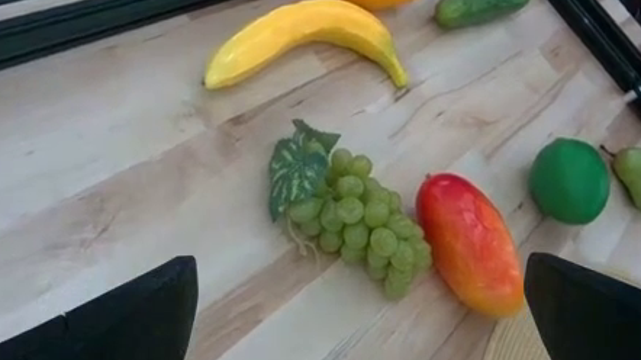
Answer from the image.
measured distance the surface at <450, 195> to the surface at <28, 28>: 12 inches
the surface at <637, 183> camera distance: 20 inches
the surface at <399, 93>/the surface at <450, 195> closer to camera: the surface at <450, 195>
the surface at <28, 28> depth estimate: 12 inches
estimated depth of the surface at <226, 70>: 14 inches
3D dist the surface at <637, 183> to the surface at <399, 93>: 12 inches
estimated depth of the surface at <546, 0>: 26 inches
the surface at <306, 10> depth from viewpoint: 15 inches
